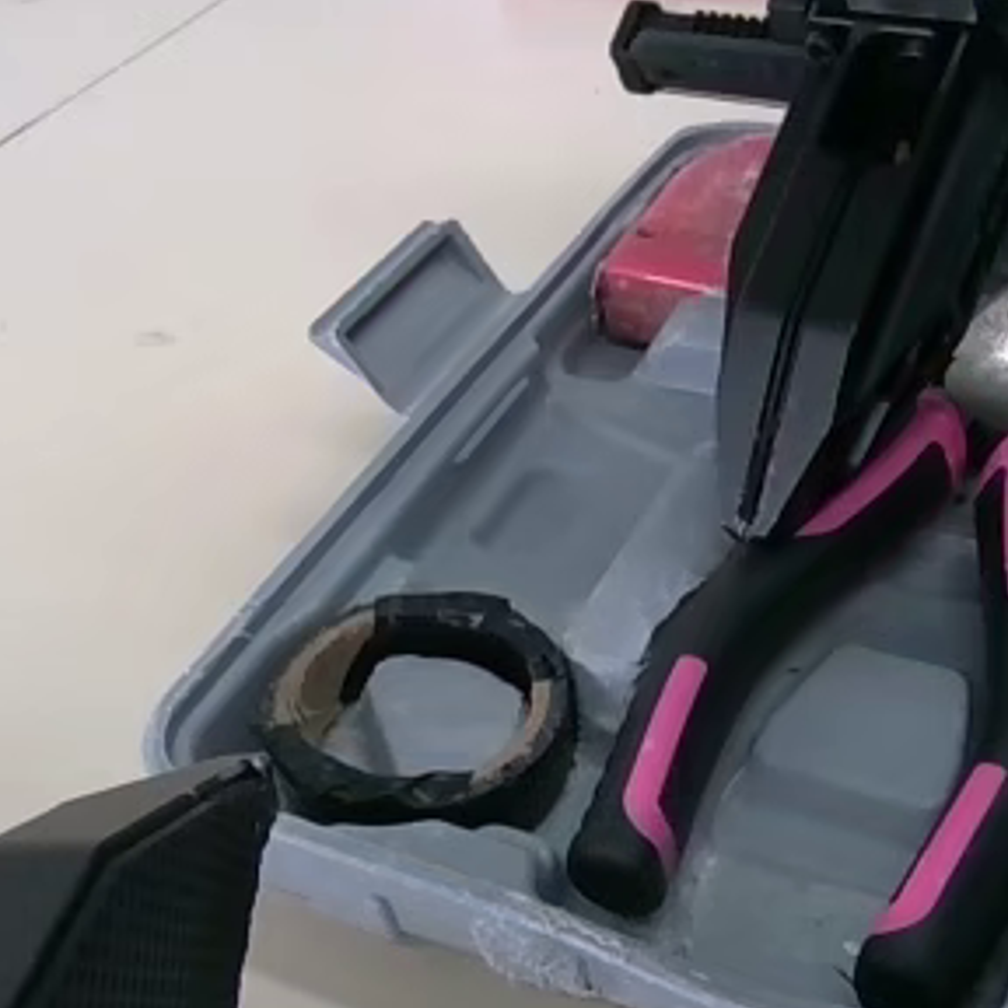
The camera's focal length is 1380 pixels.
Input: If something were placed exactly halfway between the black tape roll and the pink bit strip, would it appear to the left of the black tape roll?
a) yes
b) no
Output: b
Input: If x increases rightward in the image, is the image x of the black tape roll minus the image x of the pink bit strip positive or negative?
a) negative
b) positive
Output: a
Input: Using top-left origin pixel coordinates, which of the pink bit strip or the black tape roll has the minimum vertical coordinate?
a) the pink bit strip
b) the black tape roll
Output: b
